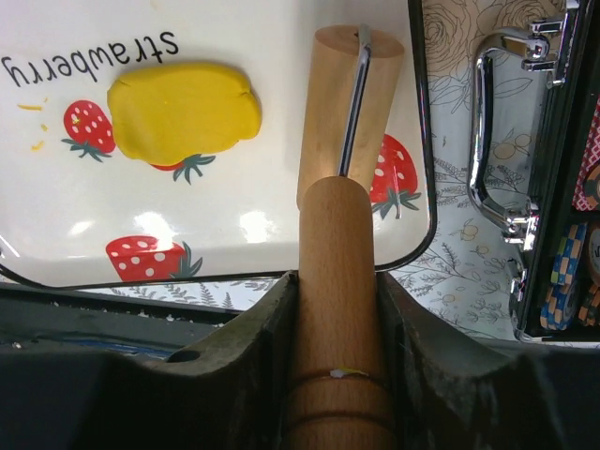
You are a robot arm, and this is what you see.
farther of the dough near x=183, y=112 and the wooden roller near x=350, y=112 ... the dough
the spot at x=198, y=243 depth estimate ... 31 centimetres
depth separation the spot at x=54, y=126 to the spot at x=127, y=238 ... 6 centimetres
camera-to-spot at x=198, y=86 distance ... 22 centimetres
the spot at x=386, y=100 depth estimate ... 18 centimetres
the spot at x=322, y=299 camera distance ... 12 centimetres
